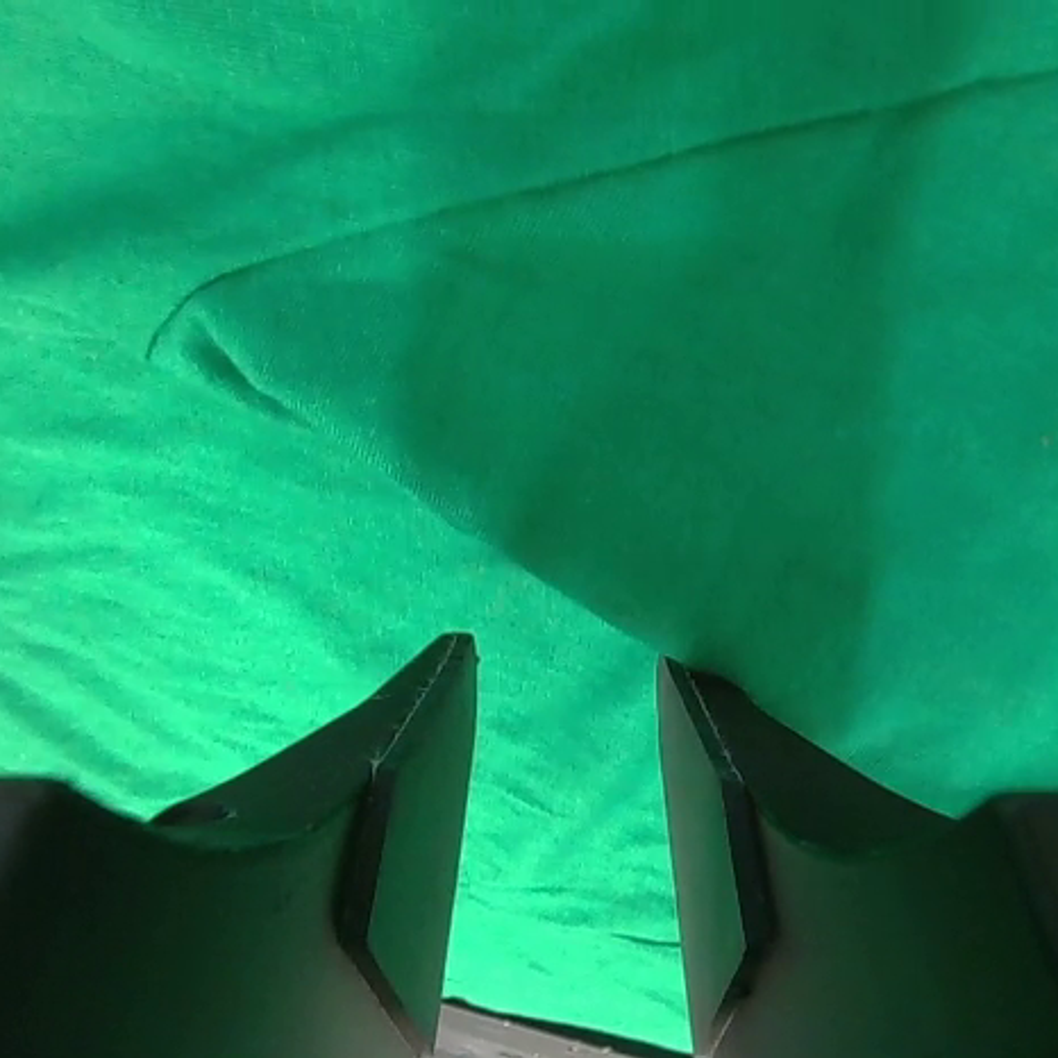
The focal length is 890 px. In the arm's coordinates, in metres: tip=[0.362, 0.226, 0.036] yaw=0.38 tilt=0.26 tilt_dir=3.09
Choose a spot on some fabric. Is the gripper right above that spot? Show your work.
Fabric: at (832, 353)
Spot straight below the gripper: (581, 597)
Offset right in the picture ≈ 0.033 m
Offset up in the picture ≈ 0.055 m
Picture right, in the arm's axes = (cos(yaw), sin(yaw)) = (cos(0.38), sin(0.38)) = (0.929, 0.371)
Picture up, in the arm's axes = (-sin(yaw), cos(yaw)) = (-0.371, 0.929)
Move = offset right × picture right + offset up × picture up = 0.033 × (0.929, 0.371) + 0.055 × (-0.371, 0.929) = (0.010, 0.063) m
Target = tip + move = (0.362, 0.226) + (0.010, 0.063) = (0.372, 0.289) m
Distance to move = √(0.010² + 0.063²) = 0.064 m
Lined up (within 0.02 m)? 0.064 ≥ 0.02, so no
